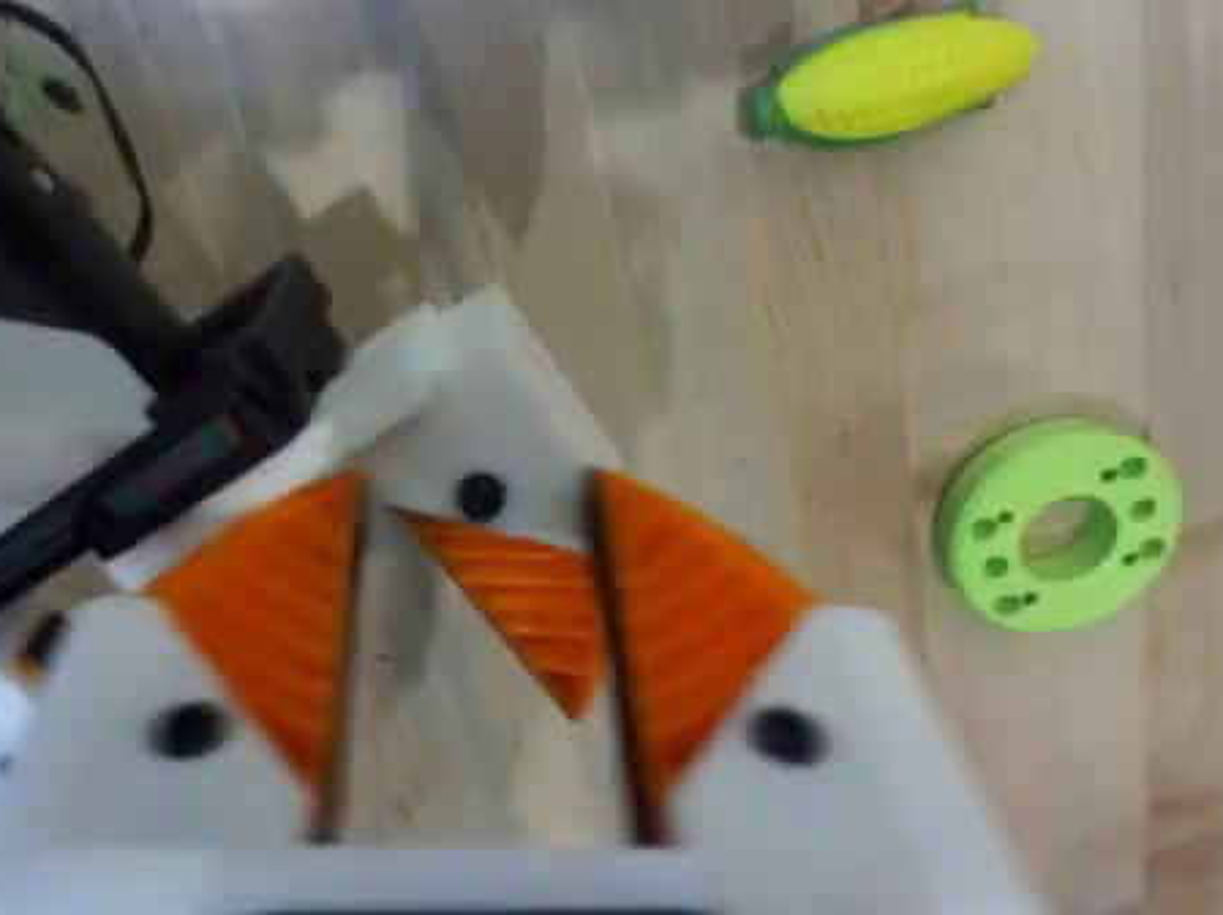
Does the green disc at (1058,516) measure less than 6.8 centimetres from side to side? no
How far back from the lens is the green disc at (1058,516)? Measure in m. 0.402 metres
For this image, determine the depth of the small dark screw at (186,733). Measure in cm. 13.8 centimetres
